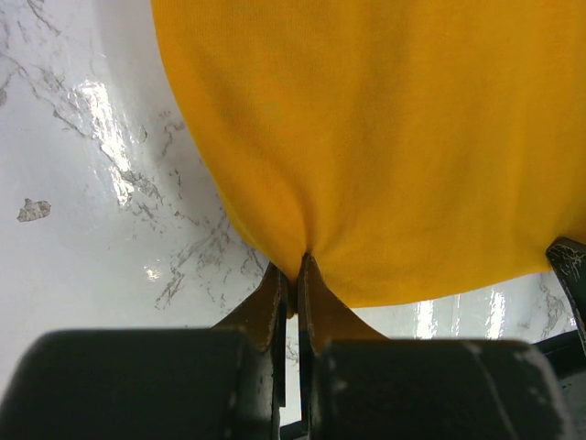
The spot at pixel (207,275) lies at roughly 5.7 in from the camera.
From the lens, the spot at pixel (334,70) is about 4.9 in away.
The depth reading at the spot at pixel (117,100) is 4.5 in.
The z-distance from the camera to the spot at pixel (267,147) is 5.0 in.
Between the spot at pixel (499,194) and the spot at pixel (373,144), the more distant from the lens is the spot at pixel (499,194).
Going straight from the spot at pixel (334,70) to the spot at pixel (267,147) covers 1.4 in.
